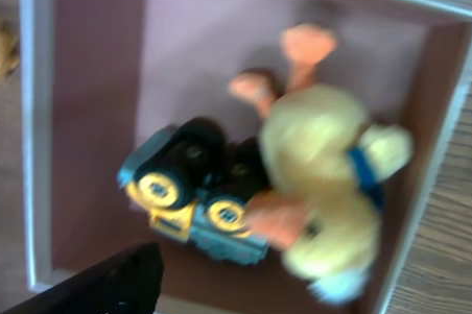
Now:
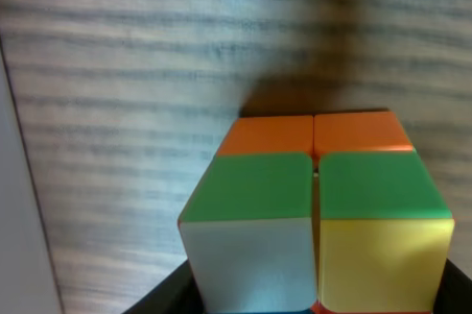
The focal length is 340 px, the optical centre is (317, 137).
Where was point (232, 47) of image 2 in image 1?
out of view
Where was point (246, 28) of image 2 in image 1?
out of view
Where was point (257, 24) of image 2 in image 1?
out of view
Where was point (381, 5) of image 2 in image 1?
out of view
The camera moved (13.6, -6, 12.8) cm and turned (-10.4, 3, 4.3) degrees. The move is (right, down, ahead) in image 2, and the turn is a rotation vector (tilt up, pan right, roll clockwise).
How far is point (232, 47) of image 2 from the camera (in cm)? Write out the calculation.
In image 1: out of view, so can't triangulate
Depth ≈ 9.7 cm
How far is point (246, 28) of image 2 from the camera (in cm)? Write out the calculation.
In image 1: out of view, so can't triangulate
Depth ≈ 9.5 cm
